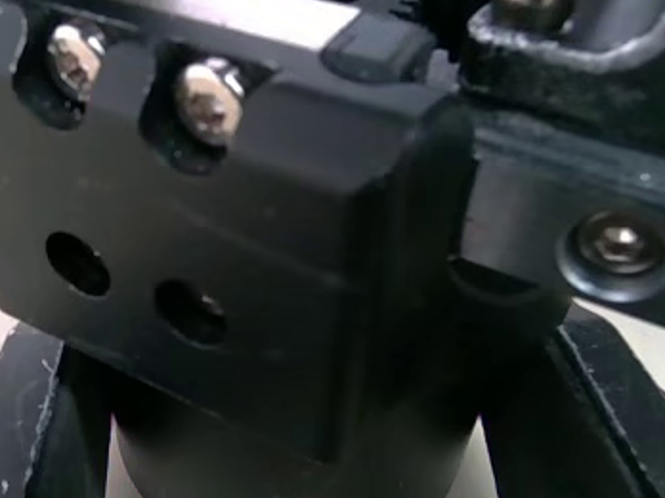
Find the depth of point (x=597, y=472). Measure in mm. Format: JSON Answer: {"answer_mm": 67}
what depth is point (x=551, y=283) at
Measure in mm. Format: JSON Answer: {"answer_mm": 56}
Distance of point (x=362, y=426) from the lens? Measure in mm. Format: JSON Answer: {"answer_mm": 61}
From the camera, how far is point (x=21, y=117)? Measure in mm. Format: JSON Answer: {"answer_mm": 53}
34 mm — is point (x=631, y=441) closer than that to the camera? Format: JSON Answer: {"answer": false}
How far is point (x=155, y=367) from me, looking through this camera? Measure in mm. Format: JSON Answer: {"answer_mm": 60}
